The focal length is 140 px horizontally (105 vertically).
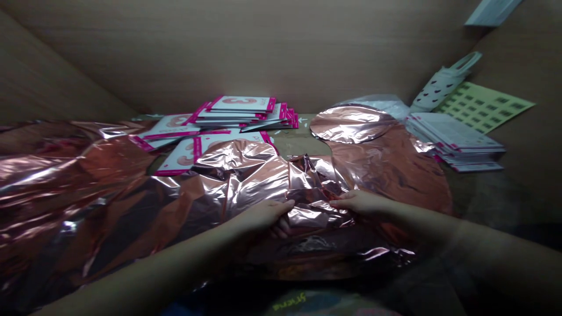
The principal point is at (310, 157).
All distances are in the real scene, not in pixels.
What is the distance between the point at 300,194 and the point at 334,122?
37.9cm

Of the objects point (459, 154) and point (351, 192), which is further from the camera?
point (459, 154)

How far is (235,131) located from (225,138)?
6.1cm

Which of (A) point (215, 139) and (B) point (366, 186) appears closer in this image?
(B) point (366, 186)

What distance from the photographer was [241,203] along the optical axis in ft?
0.963

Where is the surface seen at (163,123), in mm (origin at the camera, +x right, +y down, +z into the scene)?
(-465, -143, 445)

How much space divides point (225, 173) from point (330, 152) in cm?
28.4

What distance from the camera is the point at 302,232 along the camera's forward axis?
0.803 feet

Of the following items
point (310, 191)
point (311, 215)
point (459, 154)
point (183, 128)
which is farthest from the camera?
point (183, 128)

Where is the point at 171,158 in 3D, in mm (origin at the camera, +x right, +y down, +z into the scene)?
(-368, 2, 374)

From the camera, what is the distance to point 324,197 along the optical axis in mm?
302

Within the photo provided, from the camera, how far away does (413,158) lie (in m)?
0.420

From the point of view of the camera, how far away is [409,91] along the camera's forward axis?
1.781 feet

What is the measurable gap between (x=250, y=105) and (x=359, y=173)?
0.432 m

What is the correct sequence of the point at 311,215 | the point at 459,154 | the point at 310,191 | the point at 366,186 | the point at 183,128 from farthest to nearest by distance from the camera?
the point at 183,128 > the point at 459,154 > the point at 366,186 > the point at 310,191 > the point at 311,215

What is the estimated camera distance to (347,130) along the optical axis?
482 mm

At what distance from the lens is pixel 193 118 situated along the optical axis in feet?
1.402

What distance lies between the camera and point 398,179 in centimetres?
36.3

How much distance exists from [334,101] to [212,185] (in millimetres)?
569

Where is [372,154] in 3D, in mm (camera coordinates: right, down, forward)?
(189, -15, 430)

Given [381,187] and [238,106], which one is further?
[238,106]

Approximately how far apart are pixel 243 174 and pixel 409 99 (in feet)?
2.271

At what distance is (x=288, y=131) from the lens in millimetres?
503
